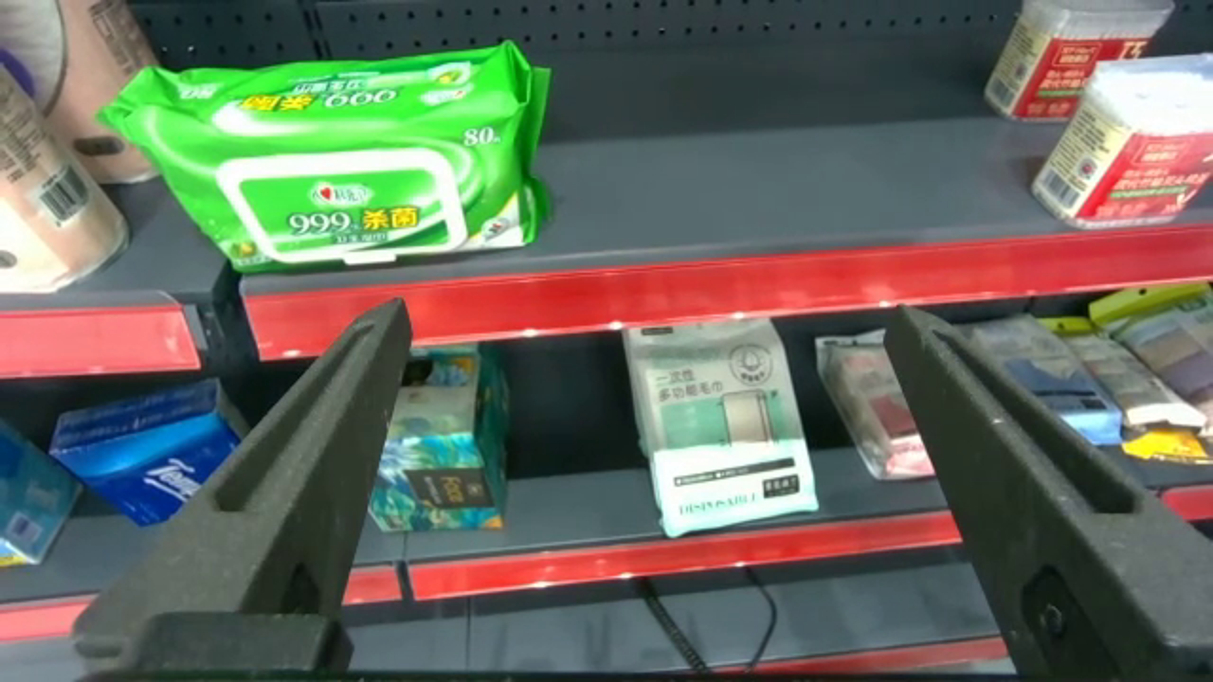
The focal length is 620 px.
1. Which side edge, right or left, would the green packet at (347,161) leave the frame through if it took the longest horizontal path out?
right
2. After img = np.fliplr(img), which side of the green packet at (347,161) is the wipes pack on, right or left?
left
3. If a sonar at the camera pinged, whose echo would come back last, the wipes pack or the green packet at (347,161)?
the wipes pack
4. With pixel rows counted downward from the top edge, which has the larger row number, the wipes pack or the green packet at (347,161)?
the wipes pack
